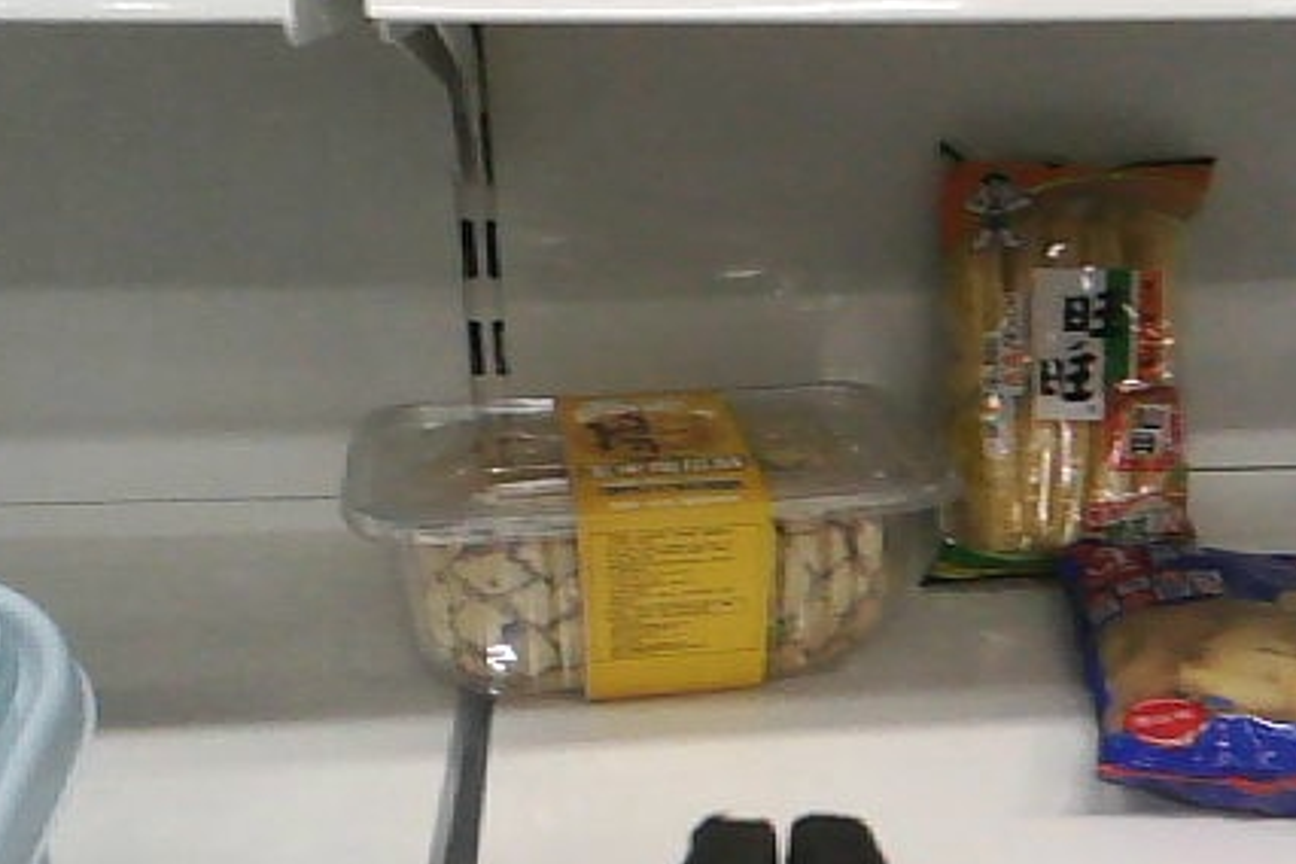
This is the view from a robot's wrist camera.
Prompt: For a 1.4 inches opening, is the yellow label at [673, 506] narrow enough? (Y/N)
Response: N

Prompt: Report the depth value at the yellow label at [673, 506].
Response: The yellow label at [673, 506] sits about 22 inches away.

